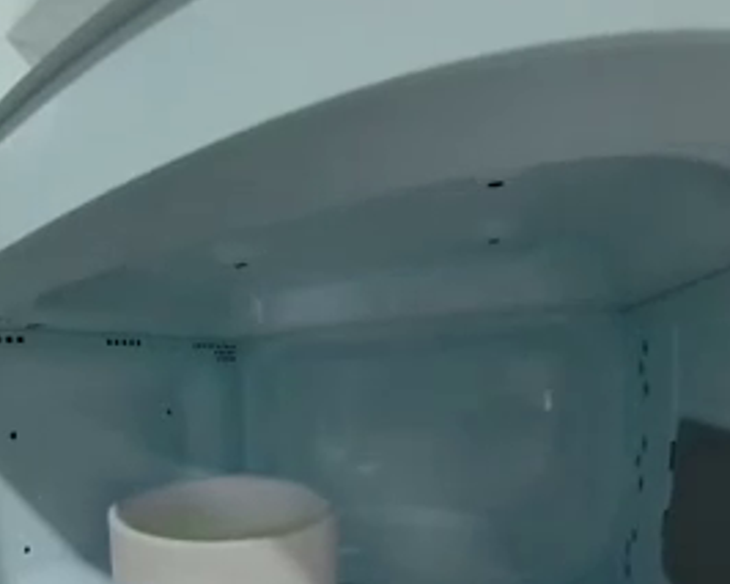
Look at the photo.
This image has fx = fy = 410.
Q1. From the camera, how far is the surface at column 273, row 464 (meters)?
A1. The surface at column 273, row 464 sits about 0.316 meters away.

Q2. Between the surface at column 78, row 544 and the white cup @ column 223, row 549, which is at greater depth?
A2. The surface at column 78, row 544 is further away.

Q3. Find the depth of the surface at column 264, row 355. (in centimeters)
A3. I'd estimate 33.4 centimeters.

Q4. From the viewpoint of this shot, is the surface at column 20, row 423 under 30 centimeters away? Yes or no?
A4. Yes.

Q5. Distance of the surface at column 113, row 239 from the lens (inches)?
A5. It's about 2.9 inches away.

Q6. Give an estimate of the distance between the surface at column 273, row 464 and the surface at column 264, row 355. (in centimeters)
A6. I get 9.3 centimeters.

